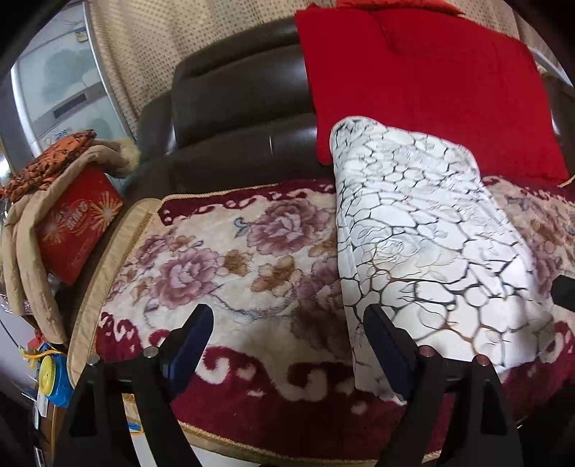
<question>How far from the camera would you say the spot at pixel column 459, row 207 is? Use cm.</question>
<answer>17.6</answer>
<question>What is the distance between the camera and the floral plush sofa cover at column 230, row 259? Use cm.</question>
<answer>34.3</answer>
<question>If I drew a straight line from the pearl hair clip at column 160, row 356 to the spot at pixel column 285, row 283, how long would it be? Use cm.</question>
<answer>Not found</answer>
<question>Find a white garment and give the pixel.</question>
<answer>column 424, row 230</answer>
